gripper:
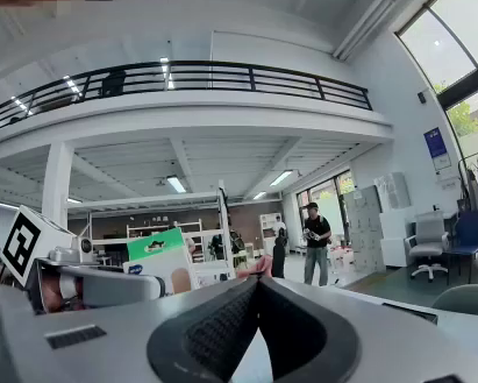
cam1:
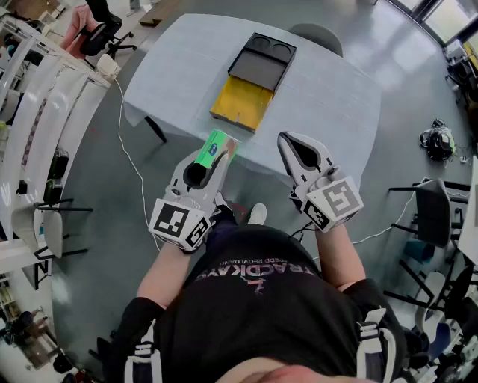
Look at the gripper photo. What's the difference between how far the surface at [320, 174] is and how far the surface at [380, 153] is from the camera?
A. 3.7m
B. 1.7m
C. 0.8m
B
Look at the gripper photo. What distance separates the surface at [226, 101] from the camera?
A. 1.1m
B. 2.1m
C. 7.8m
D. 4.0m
B
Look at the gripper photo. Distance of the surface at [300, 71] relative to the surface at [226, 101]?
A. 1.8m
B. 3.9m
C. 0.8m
A
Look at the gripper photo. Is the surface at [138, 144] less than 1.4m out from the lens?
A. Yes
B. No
B
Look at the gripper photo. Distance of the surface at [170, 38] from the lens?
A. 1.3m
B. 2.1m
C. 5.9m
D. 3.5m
D
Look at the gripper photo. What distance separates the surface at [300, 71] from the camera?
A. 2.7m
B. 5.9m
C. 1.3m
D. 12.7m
A
